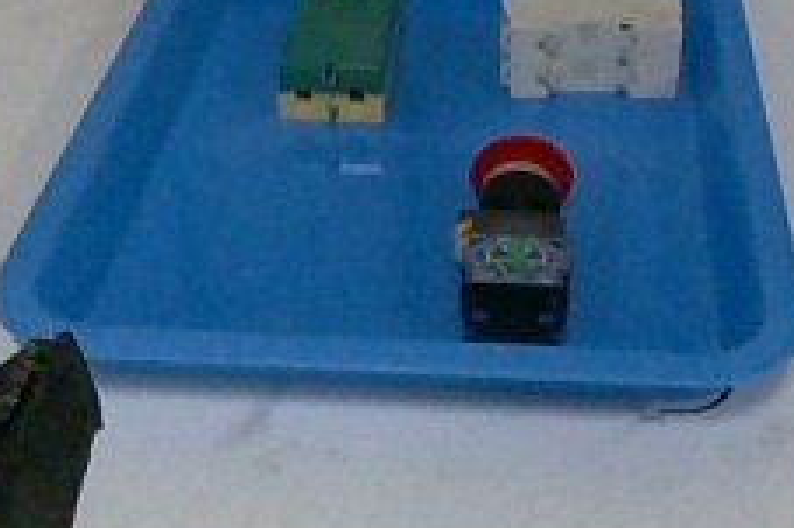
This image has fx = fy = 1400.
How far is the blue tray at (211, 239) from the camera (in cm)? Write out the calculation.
Actual size ≈ 26.1 cm
Opposite edges: (74, 133), (770, 162)
Size in pixels = √((770 - 74)² + (162 - 133)²) = 697 px
Depth = focal length · actual size / size in pixels = 1400 · 26.1 / 697 = 52.4 cm
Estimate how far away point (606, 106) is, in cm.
60.4
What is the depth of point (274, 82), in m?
0.61
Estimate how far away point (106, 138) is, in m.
0.52
